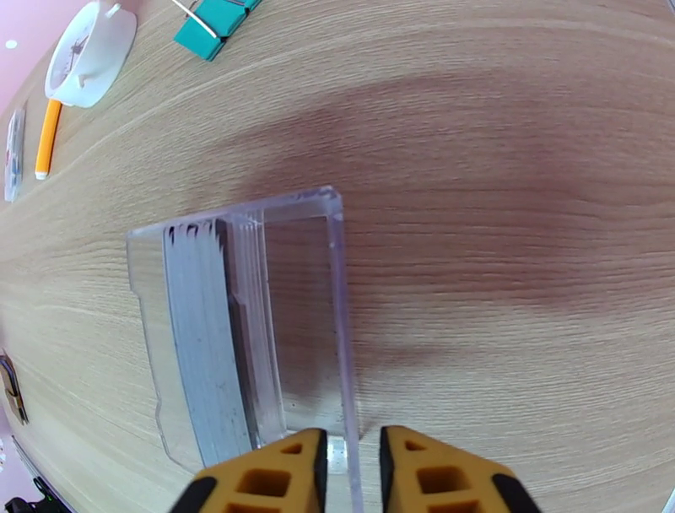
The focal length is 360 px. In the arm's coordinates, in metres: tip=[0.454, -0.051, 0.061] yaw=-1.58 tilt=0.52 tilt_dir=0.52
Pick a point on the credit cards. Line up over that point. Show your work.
Credit cards: pixel (202, 337)
Going straight down, the gripper lands at: (391, 379)
Offset right in the image ≈ -0.040 m
Offset up in the image ≈ 0.030 m
Image right, in the arm's axes = (cos(yaw), sin(yaw)) = (cos(-1.58), sin(-1.58)) = (-0.009, -1.000)
Image up, in the arm's axes = (-sin(yaw), cos(yaw)) = (1.000, -0.009)
Move = offset right × image right + offset up × image up = -0.040 × (-0.009, -1.000) + 0.030 × (1.000, -0.009) = (0.030, 0.040) m
Target = tip + move = (0.454, -0.051) + (0.030, 0.040) = (0.484, -0.011) m
Distance to move = √(0.030² + 0.040²) = 0.050 m
Lined up before moving (within 0.02 m)? 0.050 ≥ 0.02, so no
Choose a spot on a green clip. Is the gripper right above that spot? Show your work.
Green clip: pixel (214, 16)
Going straight down, the gripper lands at: (391, 379)
Offset right in the image ≈ -0.084 m
Offset up in the image ≈ 0.179 m
Image right, in the arm's axes = (cos(yaw), sin(yaw)) = (cos(-1.58), sin(-1.58)) = (-0.009, -1.000)
Image up, in the arm's axes = (-sin(yaw), cos(yaw)) = (1.000, -0.009)
Move = offset right × image right + offset up × image up = -0.084 × (-0.009, -1.000) + 0.179 × (1.000, -0.009) = (0.180, 0.082) m
Target = tip + move = (0.454, -0.051) + (0.180, 0.082) = (0.634, 0.031) m
Distance to move = √(0.180² + 0.082²) = 0.198 m
Lined up (within 0.02 m)? 0.198 ≥ 0.02, so no
